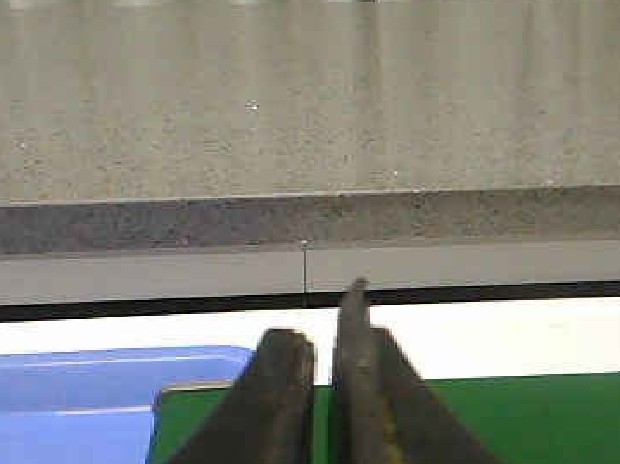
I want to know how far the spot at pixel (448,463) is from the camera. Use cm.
8.2 cm or so.

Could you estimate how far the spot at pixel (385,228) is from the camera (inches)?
24.0 in or so.

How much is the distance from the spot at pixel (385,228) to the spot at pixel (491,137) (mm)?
About 143 mm, straight-line.

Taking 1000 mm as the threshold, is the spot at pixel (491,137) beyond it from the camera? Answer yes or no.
No.

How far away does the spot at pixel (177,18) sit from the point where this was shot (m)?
About 1.115 m from the camera.

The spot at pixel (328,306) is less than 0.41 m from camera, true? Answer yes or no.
No.

